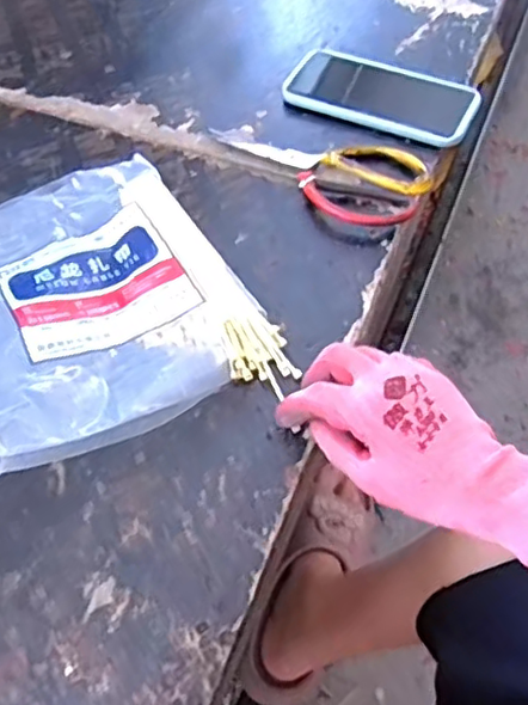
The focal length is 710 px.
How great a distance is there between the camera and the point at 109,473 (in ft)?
1.477

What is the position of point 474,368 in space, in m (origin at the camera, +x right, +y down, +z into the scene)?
(0.323, 0.024, 1.087)

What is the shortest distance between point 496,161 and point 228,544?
1.103 metres

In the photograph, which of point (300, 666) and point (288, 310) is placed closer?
point (288, 310)

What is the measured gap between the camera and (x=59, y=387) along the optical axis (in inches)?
17.12

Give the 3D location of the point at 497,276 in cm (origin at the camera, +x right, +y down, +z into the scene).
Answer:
(39.3, -12.8, 117.6)

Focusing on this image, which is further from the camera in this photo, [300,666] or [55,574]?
[300,666]

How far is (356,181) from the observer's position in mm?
563

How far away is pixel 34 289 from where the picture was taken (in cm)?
49.2

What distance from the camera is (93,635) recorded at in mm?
402

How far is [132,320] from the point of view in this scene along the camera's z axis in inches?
18.96

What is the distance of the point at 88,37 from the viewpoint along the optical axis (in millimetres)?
712

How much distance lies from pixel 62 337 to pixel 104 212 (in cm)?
13.2

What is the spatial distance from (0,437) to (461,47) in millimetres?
546

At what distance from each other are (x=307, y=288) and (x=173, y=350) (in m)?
0.108

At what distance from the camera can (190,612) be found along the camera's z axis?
0.404 m

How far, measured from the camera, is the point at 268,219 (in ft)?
1.824

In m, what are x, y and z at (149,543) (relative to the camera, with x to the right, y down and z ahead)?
(-0.065, 0.108, 0.427)

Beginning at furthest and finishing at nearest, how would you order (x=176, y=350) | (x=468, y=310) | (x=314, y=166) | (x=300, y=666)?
(x=468, y=310)
(x=300, y=666)
(x=314, y=166)
(x=176, y=350)

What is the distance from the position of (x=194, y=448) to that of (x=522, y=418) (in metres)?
0.717

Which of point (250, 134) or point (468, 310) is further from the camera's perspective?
point (468, 310)

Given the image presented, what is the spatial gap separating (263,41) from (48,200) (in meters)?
0.294

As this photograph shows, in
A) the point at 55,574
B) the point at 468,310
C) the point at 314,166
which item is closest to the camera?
the point at 55,574
